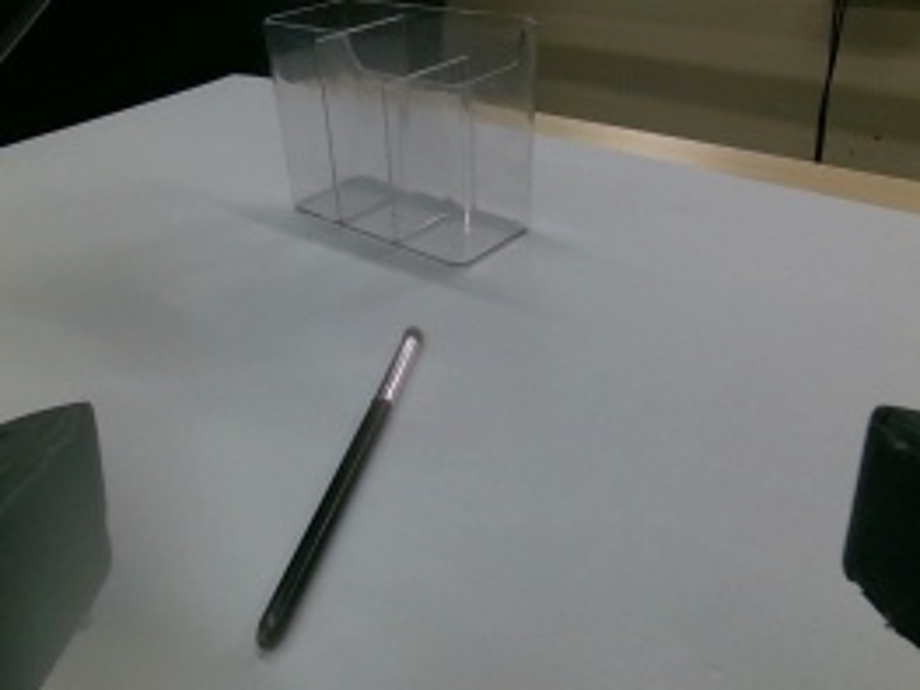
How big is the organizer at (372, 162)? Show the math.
Real size ≈ 12.3 cm
Opposite edges: (398, 5), (398, 243)
Size in the image = 243 − 5 = 238 px
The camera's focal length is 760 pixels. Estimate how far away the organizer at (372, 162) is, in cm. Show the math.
Depth = focal length × real size / size in the image = 760 × 12.3 / 238 = 39.3 cm
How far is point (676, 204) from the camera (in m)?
0.403
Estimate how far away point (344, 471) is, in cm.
24.5
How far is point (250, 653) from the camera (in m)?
0.198
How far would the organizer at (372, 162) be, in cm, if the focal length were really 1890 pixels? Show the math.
Depth = focal length × real size / size in the image = 1890 × 12.3 / 238 = 97.7 cm
